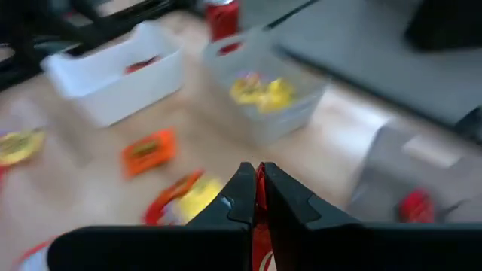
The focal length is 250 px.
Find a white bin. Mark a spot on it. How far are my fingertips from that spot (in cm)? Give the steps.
Where the fingertips would meet: pixel (263, 176), depth ≈ 10.9 cm
White bin: pixel (111, 93), depth ≈ 37.9 cm
Forward = object depth − fingertip depth = 37.9 − 10.9 = 27.0 cm
Right of the fingertips ≈ -21.0 cm
Down from the fingertips ≈ -8.2 cm
Total distance = √(forward² + right² + down²) = √(27.0² + (-21.0)² + (-8.2)²) = 35.2 cm
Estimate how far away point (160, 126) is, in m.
0.42
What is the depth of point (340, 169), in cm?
36.8
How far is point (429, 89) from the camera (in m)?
1.77
